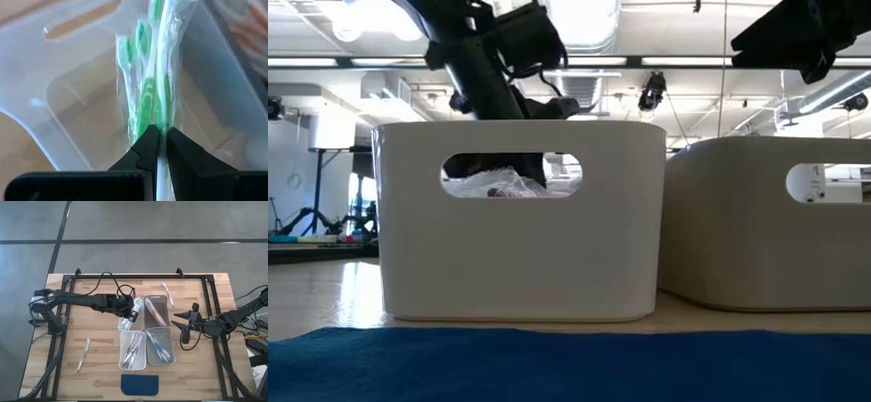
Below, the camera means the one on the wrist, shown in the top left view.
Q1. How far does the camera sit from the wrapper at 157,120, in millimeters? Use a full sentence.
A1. The wrapper at 157,120 appears at a camera distance of 117 mm.

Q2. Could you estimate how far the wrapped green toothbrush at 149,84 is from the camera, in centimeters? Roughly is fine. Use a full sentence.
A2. The estimated depth of the wrapped green toothbrush at 149,84 from the camera is 12 cm.

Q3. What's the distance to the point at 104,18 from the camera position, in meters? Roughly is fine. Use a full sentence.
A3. The point at 104,18 sits 0.19 m from the camera.

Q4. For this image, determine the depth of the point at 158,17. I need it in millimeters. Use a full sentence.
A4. From the viewpoint of this photo, the point at 158,17 is 110 mm away.

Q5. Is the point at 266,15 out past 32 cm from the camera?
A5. No

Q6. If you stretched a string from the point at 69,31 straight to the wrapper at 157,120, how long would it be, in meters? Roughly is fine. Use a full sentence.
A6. The direct distance between the point at 69,31 and the wrapper at 157,120 works out to 0.13 m.

